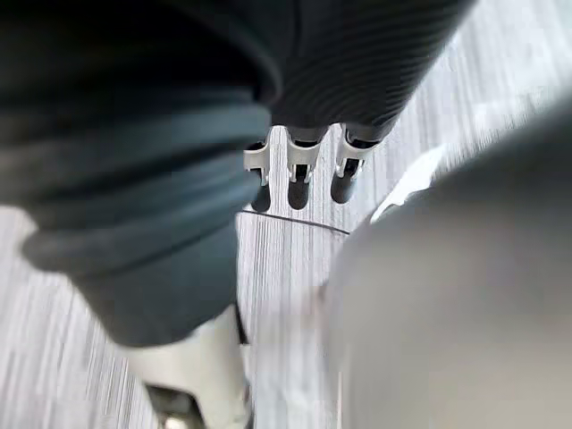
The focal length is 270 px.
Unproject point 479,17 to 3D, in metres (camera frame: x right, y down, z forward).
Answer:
(0.412, -0.431, 0.548)

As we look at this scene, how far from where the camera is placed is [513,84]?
497 millimetres

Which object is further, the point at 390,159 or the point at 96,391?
the point at 96,391

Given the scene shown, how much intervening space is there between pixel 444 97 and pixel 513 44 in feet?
0.518

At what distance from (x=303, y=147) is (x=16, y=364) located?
1227 mm

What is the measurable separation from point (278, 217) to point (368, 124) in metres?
0.547

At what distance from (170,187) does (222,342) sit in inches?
1.58

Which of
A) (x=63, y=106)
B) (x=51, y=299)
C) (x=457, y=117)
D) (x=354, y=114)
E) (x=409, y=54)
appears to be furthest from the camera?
(x=51, y=299)

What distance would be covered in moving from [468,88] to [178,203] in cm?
66.8

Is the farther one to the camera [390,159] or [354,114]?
[390,159]

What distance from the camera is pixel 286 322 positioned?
590 millimetres

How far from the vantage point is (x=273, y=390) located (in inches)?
22.30

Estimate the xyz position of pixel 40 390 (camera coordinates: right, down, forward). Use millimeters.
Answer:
(-707, 487, 784)

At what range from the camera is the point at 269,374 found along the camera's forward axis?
57.7cm

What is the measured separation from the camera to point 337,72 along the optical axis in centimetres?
6.3

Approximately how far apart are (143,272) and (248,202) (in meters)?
0.028

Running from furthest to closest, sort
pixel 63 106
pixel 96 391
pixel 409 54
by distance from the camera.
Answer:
pixel 96 391, pixel 409 54, pixel 63 106

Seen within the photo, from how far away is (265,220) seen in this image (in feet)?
2.146

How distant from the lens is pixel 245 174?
0.063 m

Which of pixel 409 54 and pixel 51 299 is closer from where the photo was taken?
pixel 409 54

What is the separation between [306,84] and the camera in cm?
6.5

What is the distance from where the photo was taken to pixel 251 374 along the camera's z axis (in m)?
0.592

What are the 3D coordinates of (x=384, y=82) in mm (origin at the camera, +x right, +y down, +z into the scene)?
(27, -37, 70)
